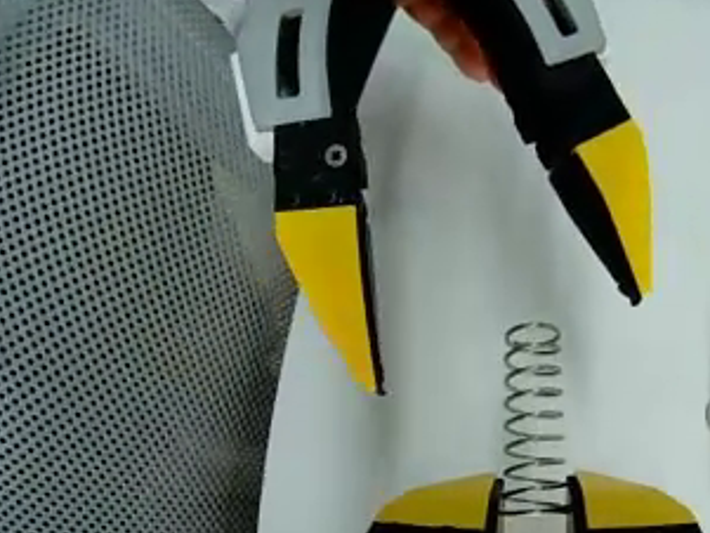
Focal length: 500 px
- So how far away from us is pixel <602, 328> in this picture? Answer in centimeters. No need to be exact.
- About 18 cm.
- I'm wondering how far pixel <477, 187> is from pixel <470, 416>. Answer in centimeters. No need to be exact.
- The distance is about 10 cm.
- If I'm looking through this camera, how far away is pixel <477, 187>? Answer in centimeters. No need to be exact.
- The camera is 22 cm from pixel <477, 187>.
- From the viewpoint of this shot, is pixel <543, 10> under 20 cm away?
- Yes.
